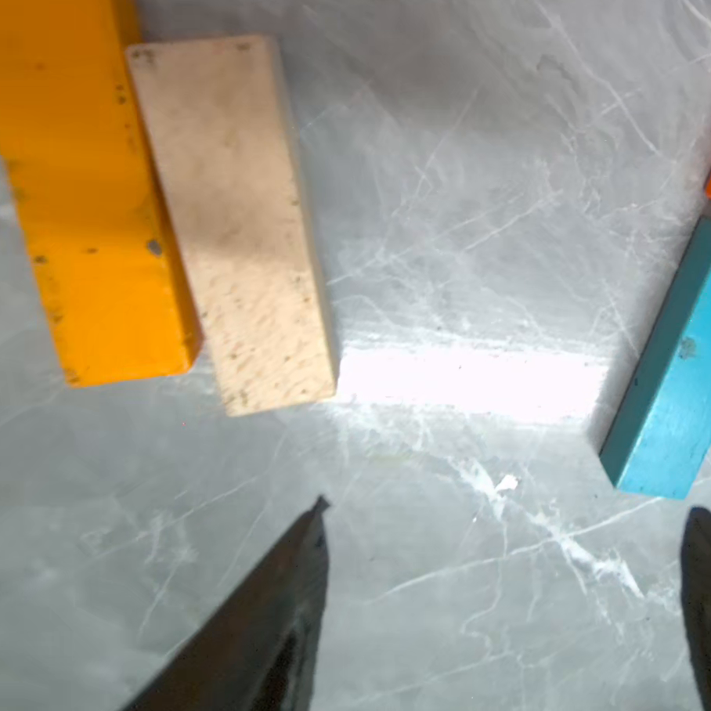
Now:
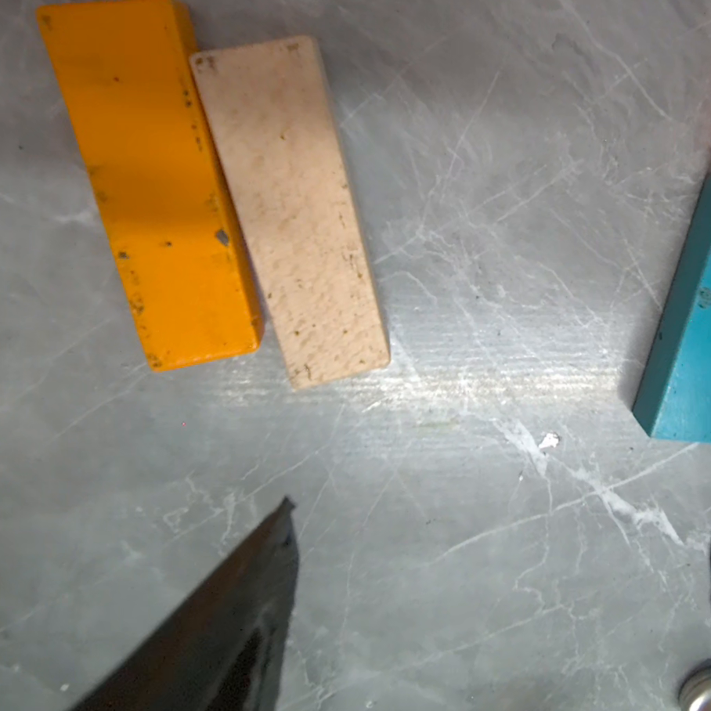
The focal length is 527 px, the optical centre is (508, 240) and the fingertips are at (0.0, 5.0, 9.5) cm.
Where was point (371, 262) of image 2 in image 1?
[322, 284]
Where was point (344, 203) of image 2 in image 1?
[292, 221]
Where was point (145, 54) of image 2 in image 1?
[74, 41]
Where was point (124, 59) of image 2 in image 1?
[50, 45]
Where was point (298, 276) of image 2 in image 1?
[238, 296]
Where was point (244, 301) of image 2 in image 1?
[176, 319]
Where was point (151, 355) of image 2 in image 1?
[69, 369]
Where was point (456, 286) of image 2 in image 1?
[416, 315]
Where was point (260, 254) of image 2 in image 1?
[196, 268]
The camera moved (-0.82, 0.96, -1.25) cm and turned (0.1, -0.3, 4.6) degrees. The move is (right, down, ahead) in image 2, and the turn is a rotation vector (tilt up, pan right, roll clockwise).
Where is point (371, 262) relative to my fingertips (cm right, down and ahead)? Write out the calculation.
In image 1: (322, 284)
Lens distortion: small
With the camera's turn undone = (322, 284) rotated by (-0.1, 0.3, -4.6) degrees = (329, 299)
Parallax in x = 329 − 371 = -42 px
Pixels from centre = 329 − 508 = -179 px
Depth = (focal length × move right − pixels from centre × move ahead) ÷ parallax = (527 × (-0.82) − (-179) × (-1.25)) ÷ (-42) = (-432.14 − 223.75) ÷ (-42) = -655.89 ÷ (-42) = 15.6 cm
Right of the camera = (x − centre x) × depth ÷ focal length = (371 − 508) × 15.6 ÷ 527 = -4.1 cm
Down from the camera = (y − centre y) × depth ÷ focal length = (262 − 240) × 15.6 ÷ 527 = 0.7 cm
From the fingertips = (right, down, depth) − fingertips = (-4.1, 0.7, 15.6) − (0.0, 5.0, 9.5) = (-4.1, -4.3, 6.1) cm
Between the fingers? no
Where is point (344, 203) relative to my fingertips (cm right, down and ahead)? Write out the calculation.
In image 1: (292, 221)
Lens distortion: small
With the camera's turn undone = (292, 221) rotated by (-0.1, 0.3, -4.6) degrees = (294, 239)
Parallax in x = 294 − 344 = -50 px
Pixels from centre = 294 − 508 = -214 px
Depth = (focal length × move right − pixels from centre × move ahead) ÷ parallax = (527 × (-0.82) − (-214) × (-1.25)) ÷ (-50) = (-432.14 − 267.5) ÷ (-50) = -699.64 ÷ (-50) = 14.0 cm
Right of the camera = (x − centre x) × depth ÷ focal length = (344 − 508) × 14.0 ÷ 527 = -4.4 cm
Down from the camera = (y − centre y) × depth ÷ focal length = (203 − 240) × 14.0 ÷ 527 = -1.0 cm
From the fingertips = (right, down, depth) − fingertips = (-4.4, -1.0, 14.0) − (0.0, 5.0, 9.5) = (-4.4, -6.0, 4.5) cm
Between the fingers? no
